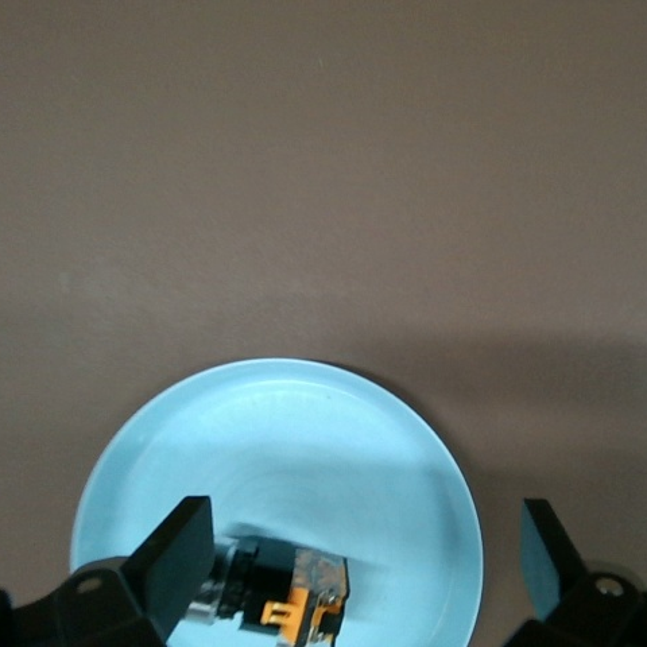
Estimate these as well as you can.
> Is the fingertip distance to the plate at (329, 430) shorter than 8 inches?
yes
> Hey, is the hand aimed at the switch at (283, 593) to within about 1.7 inches?
no
> Work out how far the switch at (283, 593) is from the camera's viewpoint. In inches, please. Tell me briefly.
Approximately 8.6 inches.
